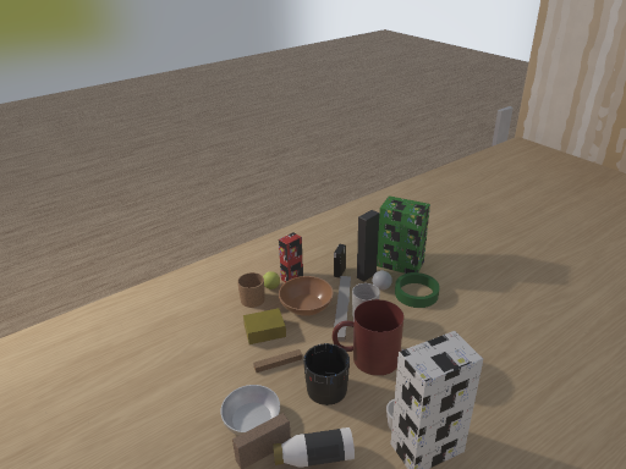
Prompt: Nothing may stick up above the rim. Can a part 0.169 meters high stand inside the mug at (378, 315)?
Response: no

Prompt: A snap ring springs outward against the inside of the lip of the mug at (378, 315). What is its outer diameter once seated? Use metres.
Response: 0.086

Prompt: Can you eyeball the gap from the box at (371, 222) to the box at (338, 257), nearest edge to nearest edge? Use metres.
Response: 0.034

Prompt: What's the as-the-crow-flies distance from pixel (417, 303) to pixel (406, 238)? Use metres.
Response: 0.148

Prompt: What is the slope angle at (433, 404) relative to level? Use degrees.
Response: 90

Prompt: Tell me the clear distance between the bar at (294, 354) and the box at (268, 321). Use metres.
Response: 0.054

